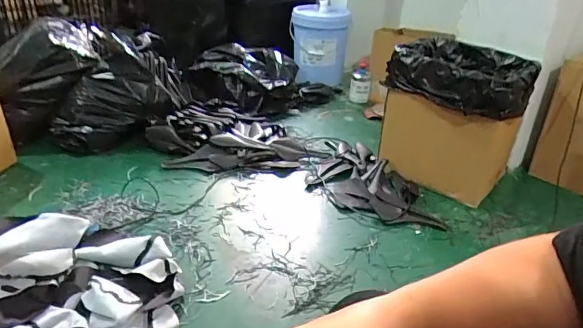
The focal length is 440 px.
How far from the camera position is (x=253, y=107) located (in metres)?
1.930

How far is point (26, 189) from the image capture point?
4.409 ft

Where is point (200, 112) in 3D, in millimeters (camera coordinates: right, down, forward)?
(-331, -187, 1610)

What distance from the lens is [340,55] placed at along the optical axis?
7.597 ft

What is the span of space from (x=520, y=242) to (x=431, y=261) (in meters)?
0.836

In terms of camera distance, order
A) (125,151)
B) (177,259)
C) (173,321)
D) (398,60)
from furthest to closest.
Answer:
(125,151) > (398,60) > (177,259) > (173,321)

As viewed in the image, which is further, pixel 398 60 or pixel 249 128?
pixel 249 128

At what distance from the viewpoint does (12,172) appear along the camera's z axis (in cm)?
141.1

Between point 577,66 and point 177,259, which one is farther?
point 577,66

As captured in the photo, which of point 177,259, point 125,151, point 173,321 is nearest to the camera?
point 173,321

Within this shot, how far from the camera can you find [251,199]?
1.382 meters

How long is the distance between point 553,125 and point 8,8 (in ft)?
7.128

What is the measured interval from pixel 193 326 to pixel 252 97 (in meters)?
1.159

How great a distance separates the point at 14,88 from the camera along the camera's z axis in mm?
1471

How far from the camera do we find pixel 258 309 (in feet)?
3.300

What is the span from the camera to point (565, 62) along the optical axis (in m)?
1.449

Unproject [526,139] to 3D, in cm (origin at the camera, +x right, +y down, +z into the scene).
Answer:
(80.2, -8.3, 151.2)

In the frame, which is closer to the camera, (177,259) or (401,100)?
(177,259)

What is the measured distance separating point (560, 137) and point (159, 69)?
143.4cm

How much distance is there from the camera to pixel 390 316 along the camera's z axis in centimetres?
29.3

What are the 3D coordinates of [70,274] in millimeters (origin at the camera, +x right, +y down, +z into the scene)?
(-498, 249, 995)

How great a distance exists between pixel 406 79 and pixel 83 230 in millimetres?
1008

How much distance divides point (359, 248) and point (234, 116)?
77.2 cm
